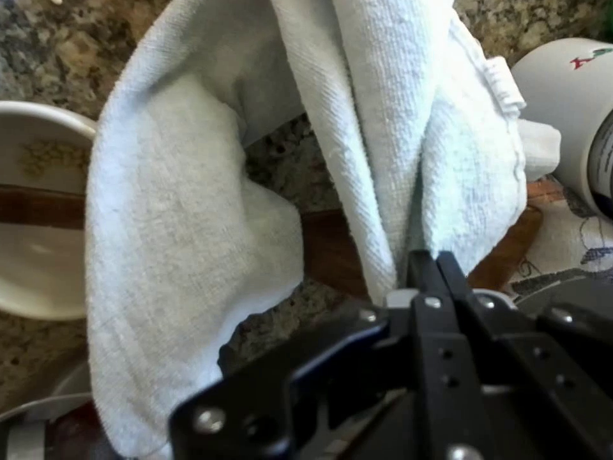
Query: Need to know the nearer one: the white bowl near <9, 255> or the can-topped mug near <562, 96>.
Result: the can-topped mug
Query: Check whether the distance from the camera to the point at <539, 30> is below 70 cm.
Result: yep
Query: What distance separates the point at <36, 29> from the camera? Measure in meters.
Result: 0.289 m
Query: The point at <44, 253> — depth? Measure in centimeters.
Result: 30.3 cm
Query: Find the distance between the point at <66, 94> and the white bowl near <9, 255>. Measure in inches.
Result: 4.0 in
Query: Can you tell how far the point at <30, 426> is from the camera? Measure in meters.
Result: 0.269 m
